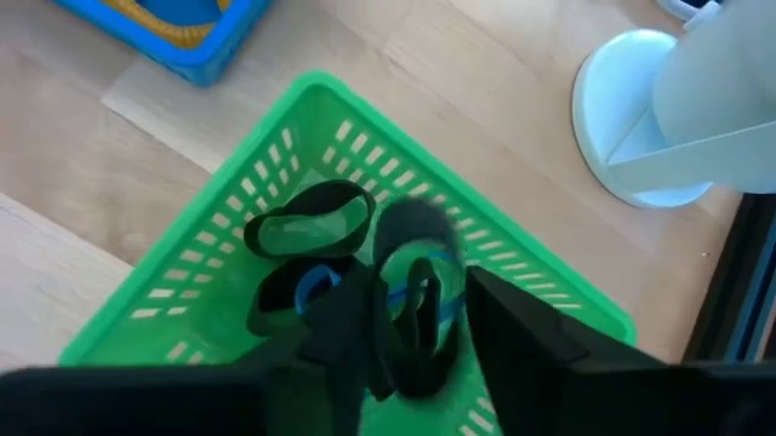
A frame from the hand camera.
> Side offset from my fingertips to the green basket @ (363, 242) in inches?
left 0.8 in
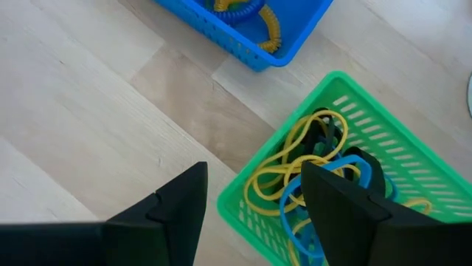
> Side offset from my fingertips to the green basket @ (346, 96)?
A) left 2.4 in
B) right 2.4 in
B
